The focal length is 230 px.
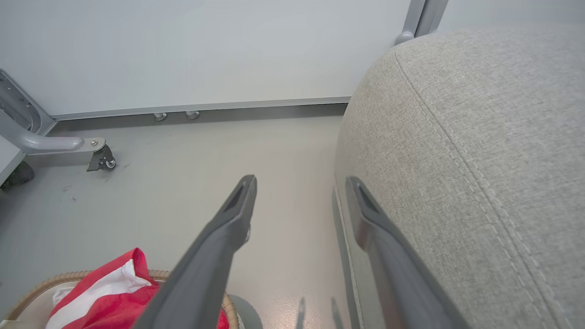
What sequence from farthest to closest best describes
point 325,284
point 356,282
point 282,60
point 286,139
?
point 286,139
point 282,60
point 325,284
point 356,282

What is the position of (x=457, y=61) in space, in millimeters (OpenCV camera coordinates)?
(143, -89, 189)

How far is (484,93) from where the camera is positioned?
0.160 metres

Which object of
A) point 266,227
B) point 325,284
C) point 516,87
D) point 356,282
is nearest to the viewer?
point 516,87

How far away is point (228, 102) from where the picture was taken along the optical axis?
59.9cm

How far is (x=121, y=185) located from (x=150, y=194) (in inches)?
3.60

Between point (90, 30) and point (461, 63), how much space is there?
2.130 feet

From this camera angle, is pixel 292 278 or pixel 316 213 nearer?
pixel 292 278

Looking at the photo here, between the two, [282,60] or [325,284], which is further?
[282,60]

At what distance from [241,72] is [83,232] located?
1.642 feet

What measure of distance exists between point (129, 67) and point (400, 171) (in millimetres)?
618

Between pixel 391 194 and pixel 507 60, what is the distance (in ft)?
0.470

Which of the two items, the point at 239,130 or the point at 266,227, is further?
the point at 239,130

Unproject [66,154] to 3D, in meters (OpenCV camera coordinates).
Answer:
(-0.649, -0.027, 0.619)

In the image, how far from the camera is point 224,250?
0.244 feet

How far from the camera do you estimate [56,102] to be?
575 mm

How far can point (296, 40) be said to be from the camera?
481 mm

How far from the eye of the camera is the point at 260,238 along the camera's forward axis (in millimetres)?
447

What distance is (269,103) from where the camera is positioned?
1.983 feet

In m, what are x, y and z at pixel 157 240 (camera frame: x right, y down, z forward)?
(-0.276, 0.157, 0.456)

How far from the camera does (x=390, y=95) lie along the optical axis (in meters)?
0.214

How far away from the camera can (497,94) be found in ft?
0.507

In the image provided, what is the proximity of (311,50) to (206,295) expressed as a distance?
1.731 feet
